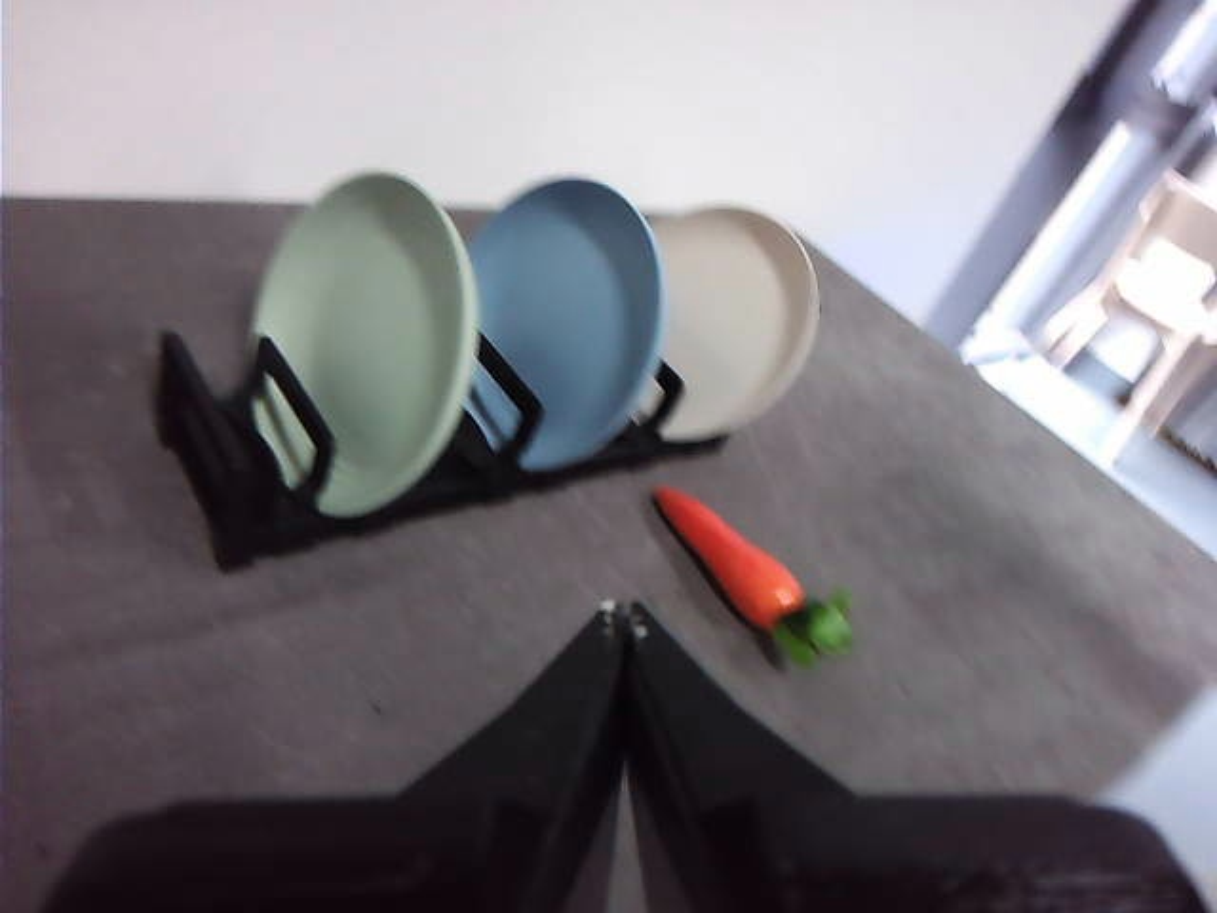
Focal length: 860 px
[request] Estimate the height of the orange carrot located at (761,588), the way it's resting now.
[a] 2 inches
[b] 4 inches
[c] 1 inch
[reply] [a] 2 inches
